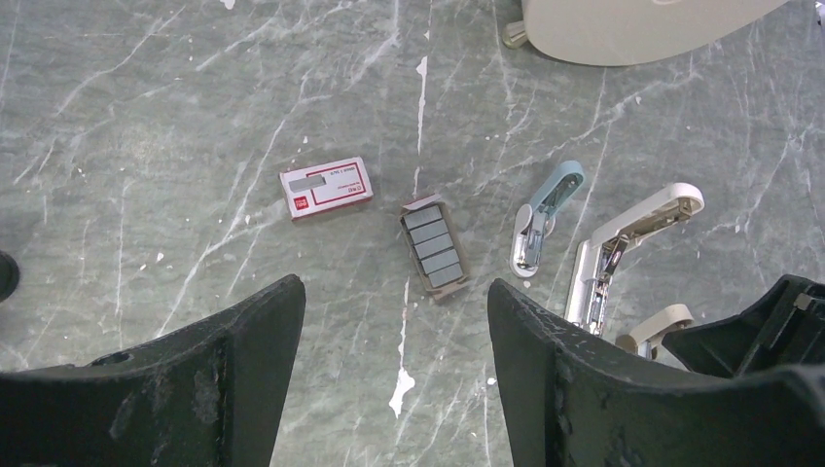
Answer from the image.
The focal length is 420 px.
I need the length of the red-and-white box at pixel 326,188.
6.7 centimetres.
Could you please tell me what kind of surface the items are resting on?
A grey marble-patterned surface
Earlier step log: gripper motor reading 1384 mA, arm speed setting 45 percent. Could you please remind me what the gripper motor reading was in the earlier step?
The gripper motor reading was 1384 mA.
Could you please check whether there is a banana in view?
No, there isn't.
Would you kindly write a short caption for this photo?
A gripper hovers over staplers and small boxes of staples.
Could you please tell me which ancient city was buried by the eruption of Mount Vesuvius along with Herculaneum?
Pompeii
